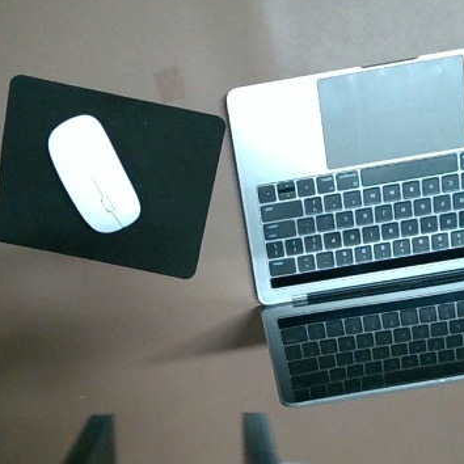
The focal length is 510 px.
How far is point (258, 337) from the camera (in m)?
0.523
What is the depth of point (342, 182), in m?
0.480
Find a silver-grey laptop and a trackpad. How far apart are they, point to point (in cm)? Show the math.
Silver-grey laptop: at (393, 178), depth ~ 47.9 cm
Trackpad: at (396, 112), depth ~ 46.6 cm
Gap in the image plane ~ 6.0 cm
Depth gap = 47.9 - 46.6 = 1.3 cm
Distance = sqrt(gap in the image plane**2 + depth gap**2) = sqrt(6.0**2 + 1.3**2) = 6.1 cm
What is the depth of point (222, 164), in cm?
48.5
